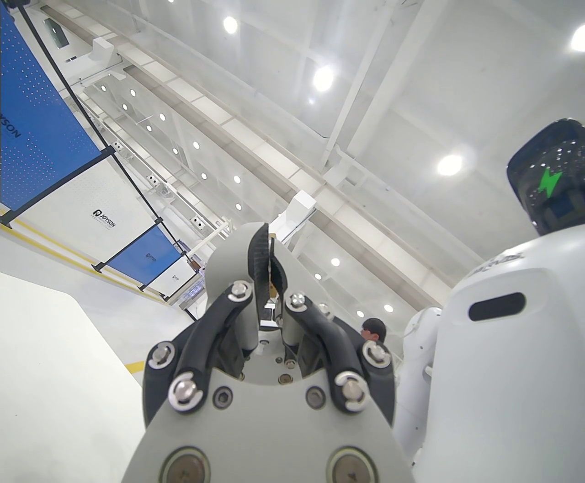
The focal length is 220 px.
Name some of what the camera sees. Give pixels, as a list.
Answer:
- key (272, 290)

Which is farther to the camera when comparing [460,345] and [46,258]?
[46,258]

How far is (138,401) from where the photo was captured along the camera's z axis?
1.628 feet

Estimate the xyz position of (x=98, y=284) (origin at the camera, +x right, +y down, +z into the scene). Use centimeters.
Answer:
(-217.6, 49.4, 258.1)

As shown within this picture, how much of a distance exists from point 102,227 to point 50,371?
9.634 ft

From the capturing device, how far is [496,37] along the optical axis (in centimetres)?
216.9

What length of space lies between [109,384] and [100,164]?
2.44 m

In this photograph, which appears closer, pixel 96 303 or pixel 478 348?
pixel 478 348

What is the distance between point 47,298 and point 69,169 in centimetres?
213.1

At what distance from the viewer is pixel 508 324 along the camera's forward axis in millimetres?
206

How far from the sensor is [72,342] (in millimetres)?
452

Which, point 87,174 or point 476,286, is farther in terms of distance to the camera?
point 87,174

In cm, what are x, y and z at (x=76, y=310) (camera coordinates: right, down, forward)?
(-54.3, 18.0, 55.9)

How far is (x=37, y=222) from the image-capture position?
197.1cm

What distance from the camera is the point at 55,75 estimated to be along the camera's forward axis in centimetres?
139.3

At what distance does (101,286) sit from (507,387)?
3.47m

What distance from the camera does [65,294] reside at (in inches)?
22.34

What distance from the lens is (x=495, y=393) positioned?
18.4 cm
